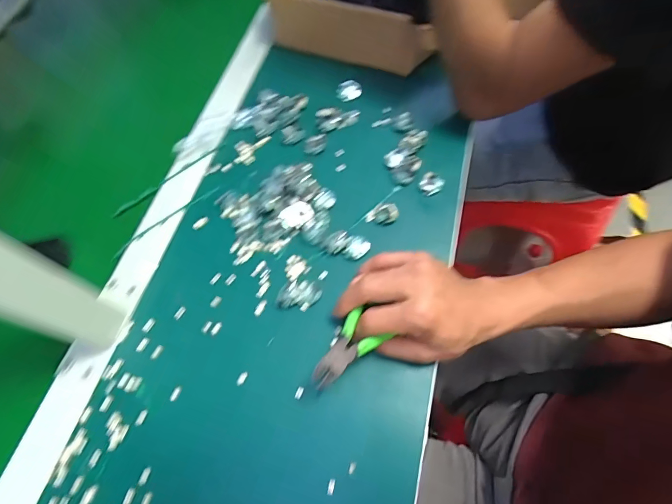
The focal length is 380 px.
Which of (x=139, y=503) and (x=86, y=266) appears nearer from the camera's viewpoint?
(x=139, y=503)

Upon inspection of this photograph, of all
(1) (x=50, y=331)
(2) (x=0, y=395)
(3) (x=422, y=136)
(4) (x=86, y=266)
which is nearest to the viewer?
(1) (x=50, y=331)

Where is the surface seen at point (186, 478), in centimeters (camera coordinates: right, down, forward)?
(-12.7, 19.2, 32.6)

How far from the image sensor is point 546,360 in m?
0.463

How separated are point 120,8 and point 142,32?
0.045 metres

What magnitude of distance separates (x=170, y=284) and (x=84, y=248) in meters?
0.660

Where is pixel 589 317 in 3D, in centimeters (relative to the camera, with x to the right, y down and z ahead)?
(23.0, 5.9, 34.9)

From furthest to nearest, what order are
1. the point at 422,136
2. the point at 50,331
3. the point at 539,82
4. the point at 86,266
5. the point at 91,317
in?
the point at 86,266
the point at 422,136
the point at 539,82
the point at 91,317
the point at 50,331

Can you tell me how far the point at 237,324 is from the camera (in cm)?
37.8

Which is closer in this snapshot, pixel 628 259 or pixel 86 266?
pixel 628 259

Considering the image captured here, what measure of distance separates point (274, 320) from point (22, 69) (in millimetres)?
723

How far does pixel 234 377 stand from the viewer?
1.173ft

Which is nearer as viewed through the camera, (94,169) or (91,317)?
(91,317)

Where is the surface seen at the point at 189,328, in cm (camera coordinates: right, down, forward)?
(-14.4, 7.5, 37.9)

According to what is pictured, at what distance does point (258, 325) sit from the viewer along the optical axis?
377 millimetres

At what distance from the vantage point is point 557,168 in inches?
25.48

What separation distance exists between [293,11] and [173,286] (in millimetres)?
377

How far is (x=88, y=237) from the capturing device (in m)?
0.903

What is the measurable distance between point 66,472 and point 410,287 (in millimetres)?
330

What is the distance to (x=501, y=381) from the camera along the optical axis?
1.542ft

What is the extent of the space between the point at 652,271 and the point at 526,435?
0.214 m

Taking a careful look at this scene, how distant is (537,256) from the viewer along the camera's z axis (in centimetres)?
94.4

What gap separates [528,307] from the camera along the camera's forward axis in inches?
13.67
